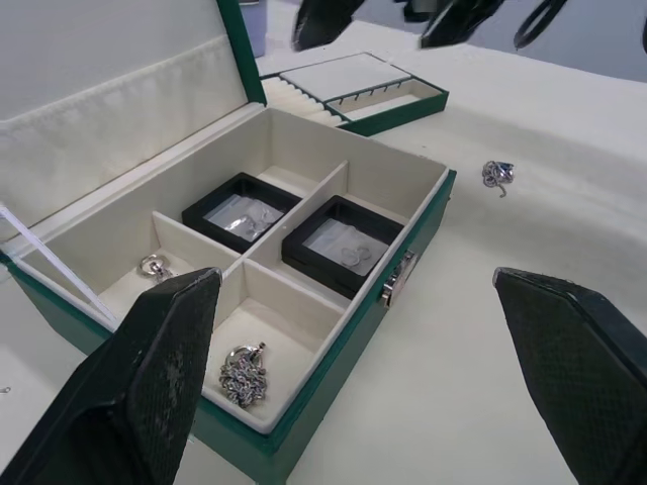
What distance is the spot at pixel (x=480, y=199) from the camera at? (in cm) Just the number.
35.7
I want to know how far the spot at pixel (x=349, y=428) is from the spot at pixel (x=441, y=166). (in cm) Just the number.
18.6
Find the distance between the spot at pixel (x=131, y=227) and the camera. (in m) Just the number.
0.257
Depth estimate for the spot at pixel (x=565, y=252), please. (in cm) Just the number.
31.1
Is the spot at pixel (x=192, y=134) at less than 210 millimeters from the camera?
no
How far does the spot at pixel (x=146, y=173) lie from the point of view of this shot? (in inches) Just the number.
10.4
